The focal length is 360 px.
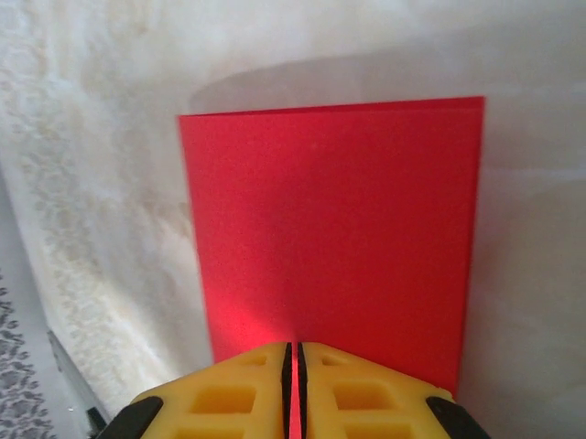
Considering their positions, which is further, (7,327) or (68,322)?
(7,327)

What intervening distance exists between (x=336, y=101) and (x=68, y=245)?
321 mm

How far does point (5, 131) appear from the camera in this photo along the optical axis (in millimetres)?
387

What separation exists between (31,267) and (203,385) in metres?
0.628

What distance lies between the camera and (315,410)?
0.060 meters

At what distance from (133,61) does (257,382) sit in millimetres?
135

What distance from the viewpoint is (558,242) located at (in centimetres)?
5.8

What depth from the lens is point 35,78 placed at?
0.251 meters

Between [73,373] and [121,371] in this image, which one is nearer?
[121,371]

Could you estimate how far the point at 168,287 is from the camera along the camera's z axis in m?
0.179

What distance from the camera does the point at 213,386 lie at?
0.070 metres

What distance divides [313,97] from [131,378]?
28.4 centimetres

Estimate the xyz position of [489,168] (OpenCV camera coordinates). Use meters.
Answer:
(0.034, -0.010, 0.063)

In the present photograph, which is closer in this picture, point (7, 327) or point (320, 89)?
point (320, 89)

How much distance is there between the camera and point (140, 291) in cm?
21.1

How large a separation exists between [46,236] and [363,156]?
0.418 metres

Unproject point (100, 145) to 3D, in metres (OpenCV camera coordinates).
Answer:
(-0.105, -0.042, 0.195)

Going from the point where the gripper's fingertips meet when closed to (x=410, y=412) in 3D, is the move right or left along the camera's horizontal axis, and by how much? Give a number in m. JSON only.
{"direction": "right", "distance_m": 0.019}

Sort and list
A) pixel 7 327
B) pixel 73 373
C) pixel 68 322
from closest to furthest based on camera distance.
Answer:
1. pixel 68 322
2. pixel 73 373
3. pixel 7 327

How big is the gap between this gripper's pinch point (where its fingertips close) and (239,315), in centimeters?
2.7

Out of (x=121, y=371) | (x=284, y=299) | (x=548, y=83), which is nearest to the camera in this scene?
(x=548, y=83)

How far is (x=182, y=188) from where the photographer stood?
14.3cm

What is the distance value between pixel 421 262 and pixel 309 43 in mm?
55

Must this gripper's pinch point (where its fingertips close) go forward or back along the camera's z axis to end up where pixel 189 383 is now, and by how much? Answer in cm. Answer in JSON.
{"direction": "back", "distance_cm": 2.5}

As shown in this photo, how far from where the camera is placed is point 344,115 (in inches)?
2.85

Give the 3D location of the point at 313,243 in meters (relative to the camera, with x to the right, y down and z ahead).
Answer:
(0.005, 0.005, 0.085)

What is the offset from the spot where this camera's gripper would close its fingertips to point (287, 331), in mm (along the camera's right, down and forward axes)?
(-2, -6, 5)
